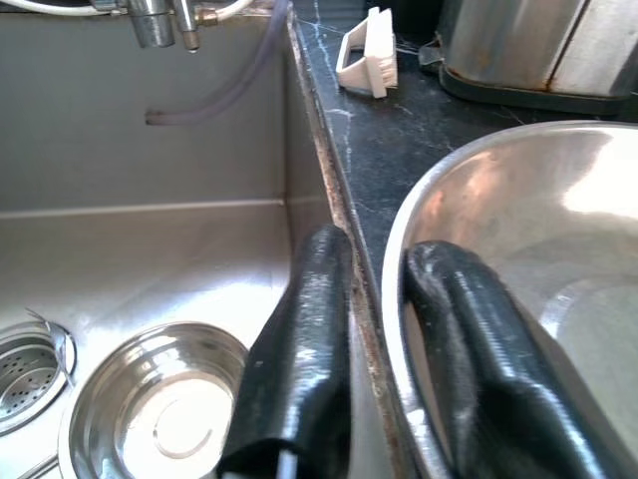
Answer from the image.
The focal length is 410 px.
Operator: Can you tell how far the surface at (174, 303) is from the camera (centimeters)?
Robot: 41 centimeters
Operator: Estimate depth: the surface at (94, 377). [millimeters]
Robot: 307 millimeters
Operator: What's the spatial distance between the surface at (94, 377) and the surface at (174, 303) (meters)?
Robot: 0.11 meters
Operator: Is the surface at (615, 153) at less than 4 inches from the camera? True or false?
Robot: false
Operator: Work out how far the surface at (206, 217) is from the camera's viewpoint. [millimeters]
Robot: 489 millimeters
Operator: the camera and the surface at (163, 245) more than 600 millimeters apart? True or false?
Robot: false
